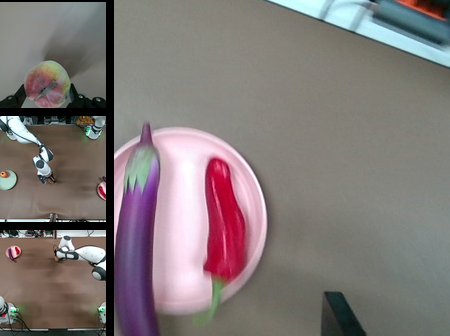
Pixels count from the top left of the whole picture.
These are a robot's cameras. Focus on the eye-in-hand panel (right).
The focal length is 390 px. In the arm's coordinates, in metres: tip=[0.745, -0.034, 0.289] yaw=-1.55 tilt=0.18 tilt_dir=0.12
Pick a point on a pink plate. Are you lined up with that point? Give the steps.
Pink plate: pixel (176, 283)
Spot straight below the gripper: (228, 246)
Error right in the picture ≈ -0.060 m
Error up in the picture ≈ -0.044 m
Picture right, in the arm's axes = (cos(yaw), sin(yaw)) = (cos(-1.55), sin(-1.55)) = (0.021, -1.000)
Picture up, in the arm's axes = (-sin(yaw), cos(yaw)) = (1.000, 0.021)
Move = error right · picture right + error up · picture up = -0.060 · (0.021, -1.000) + (-0.044) · (1.000, 0.021) = (-0.045, 0.059) m
Goal = tip + move = (0.745, -0.034) + (-0.045, 0.059) = (0.700, 0.025) m
Distance to move = √((-0.045)² + 0.059²) = 0.074 m
Lined up (within 0.02 m)? 0.074 ≥ 0.02, so no
